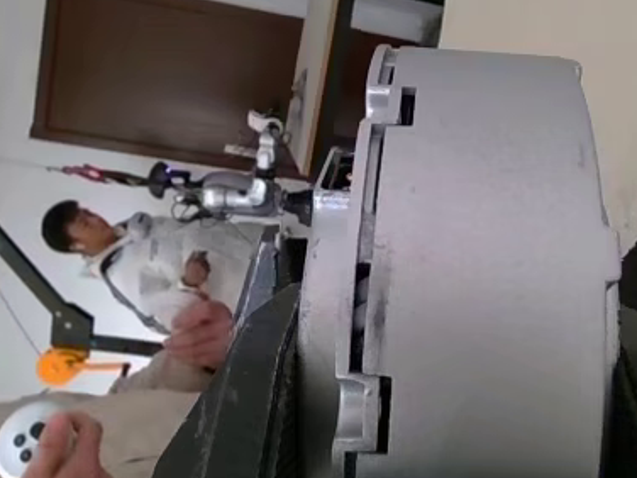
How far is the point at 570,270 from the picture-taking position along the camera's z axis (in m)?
0.070

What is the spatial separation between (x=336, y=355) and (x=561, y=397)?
0.077 feet

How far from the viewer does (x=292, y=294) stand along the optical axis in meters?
0.091

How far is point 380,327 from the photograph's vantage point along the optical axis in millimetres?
69

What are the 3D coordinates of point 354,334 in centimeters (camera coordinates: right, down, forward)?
(0.4, 1.0, 7.2)

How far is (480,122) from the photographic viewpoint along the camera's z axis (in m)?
0.081

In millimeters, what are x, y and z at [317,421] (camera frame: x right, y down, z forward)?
(0, 21, 77)

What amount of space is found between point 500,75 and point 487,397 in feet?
0.142

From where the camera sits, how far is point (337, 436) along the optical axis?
71 millimetres

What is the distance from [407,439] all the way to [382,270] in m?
0.017

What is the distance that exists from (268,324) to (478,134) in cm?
3.4

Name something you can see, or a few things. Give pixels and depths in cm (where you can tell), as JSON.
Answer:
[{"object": "white controller", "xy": [31, 434]}, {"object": "lid", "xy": [331, 360], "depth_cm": 7.6}, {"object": "seated person", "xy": [149, 282]}]

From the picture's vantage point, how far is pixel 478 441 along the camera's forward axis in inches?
2.66

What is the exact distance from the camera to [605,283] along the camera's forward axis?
0.069 m

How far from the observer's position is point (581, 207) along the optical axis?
0.073 meters
